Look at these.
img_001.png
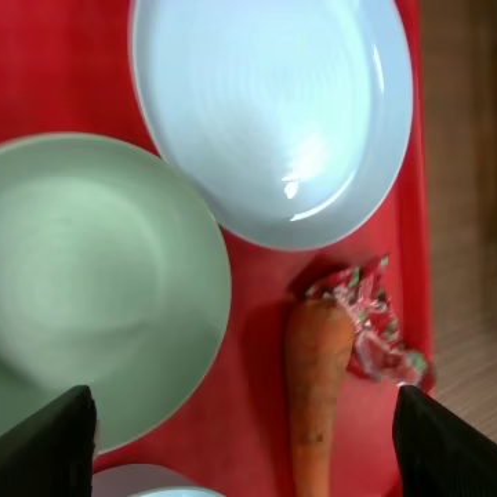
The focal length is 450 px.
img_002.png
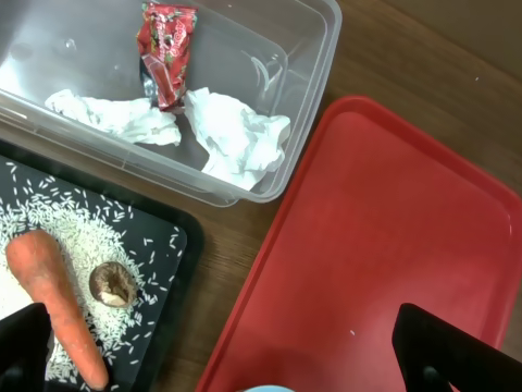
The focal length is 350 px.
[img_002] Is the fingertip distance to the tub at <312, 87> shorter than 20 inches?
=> Yes
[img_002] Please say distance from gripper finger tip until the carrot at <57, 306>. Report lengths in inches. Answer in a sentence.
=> The carrot at <57, 306> is 9.3 inches away.
